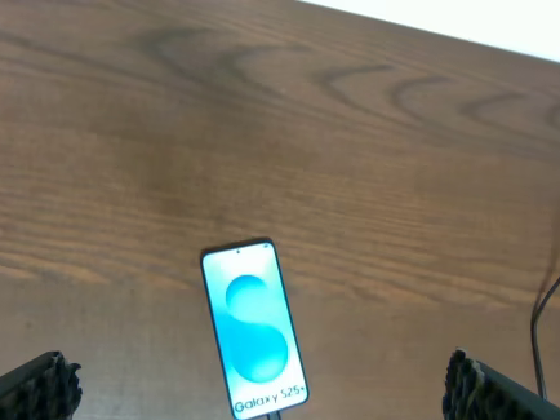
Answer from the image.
**Question:** what in-plane offset gets the end effector aligned with the phone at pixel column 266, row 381 in the wrist cam view
(Unit: centimeters) Round it. Spell it out.
**Answer:** right: zero centimetres / down: twenty-two centimetres

**Question:** If the gripper moves 10 centimetres in the direction it points, is it still short of the phone, or not?
**Answer:** yes

